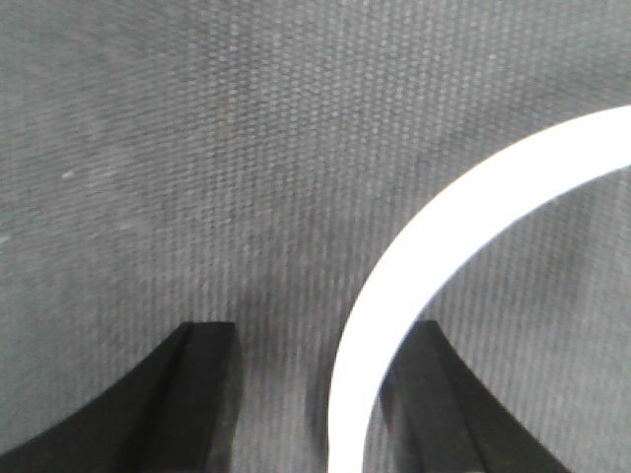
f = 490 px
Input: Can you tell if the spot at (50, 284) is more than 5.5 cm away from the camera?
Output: Yes.
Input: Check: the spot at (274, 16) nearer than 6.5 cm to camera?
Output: No.
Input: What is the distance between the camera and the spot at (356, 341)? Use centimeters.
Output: That's 10.8 cm.
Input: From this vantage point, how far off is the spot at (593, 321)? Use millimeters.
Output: About 114 mm.
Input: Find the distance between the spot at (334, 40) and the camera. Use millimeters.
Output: 109 mm.
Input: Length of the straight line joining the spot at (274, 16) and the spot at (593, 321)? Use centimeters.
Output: Roughly 10.0 cm in a straight line.
